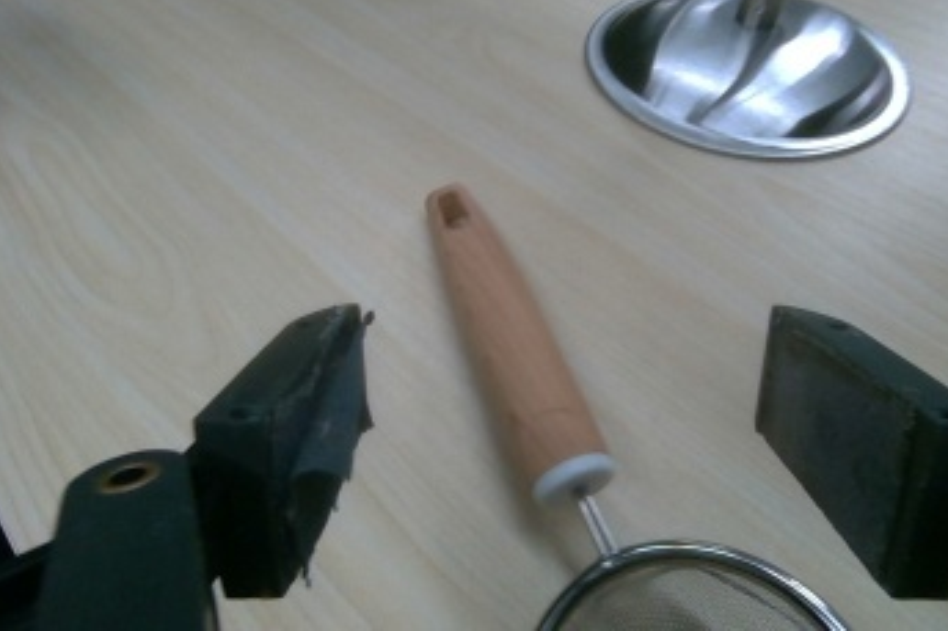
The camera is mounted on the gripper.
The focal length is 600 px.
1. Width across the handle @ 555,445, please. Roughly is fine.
~2 cm.
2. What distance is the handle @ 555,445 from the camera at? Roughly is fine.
~14 cm.
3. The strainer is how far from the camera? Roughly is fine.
~14 cm.
